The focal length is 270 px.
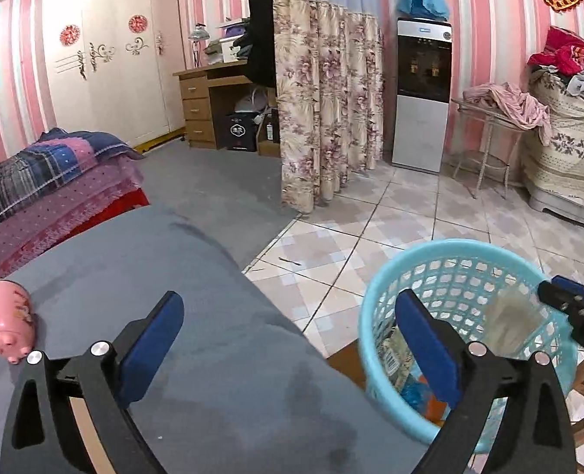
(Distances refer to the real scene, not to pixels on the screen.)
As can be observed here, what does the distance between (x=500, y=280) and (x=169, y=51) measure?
10.505ft

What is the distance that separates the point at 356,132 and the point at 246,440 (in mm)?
1407

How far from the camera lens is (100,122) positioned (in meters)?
1.83

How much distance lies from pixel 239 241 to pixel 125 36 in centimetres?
242.1

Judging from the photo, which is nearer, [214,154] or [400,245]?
[400,245]

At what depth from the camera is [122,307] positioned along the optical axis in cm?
23.2

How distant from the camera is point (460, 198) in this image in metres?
1.34

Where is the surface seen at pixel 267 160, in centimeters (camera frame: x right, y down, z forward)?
(-17.5, -55.3, 187.4)

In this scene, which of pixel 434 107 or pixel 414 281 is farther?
pixel 434 107

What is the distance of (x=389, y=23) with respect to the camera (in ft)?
4.45

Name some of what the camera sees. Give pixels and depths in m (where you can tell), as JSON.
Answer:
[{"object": "grey cloth-covered bed", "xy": [210, 326], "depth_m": 0.222}, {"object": "floral curtain", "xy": [323, 100], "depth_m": 0.983}, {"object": "pink pig-shaped ceramic pot", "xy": [4, 319]}, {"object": "water dispenser", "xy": [422, 87]}, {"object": "tiled floor", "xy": [418, 213], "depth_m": 1.236}]

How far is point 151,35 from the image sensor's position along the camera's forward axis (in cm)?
187.6

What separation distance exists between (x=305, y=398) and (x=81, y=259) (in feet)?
1.07

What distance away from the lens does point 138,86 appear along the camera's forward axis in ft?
6.67

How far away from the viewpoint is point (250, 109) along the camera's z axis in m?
1.98

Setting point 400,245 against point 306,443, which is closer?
point 306,443

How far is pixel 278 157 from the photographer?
1.90 metres

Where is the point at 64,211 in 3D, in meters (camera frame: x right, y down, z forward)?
(-0.934, -0.086, 0.805)
